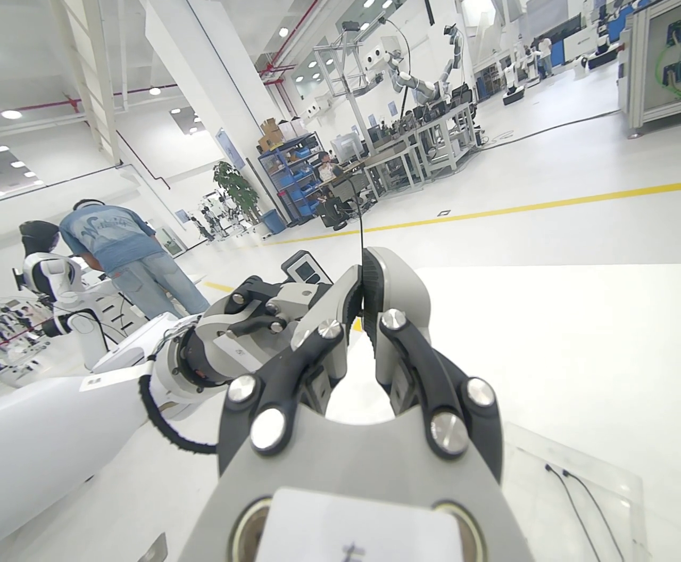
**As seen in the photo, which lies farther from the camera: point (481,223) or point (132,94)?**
Point (132,94)

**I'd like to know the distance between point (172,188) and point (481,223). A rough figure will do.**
6.9 meters

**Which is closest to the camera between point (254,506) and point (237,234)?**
Point (254,506)

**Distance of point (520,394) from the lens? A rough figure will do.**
0.3 meters

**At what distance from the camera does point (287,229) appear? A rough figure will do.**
5.4 meters

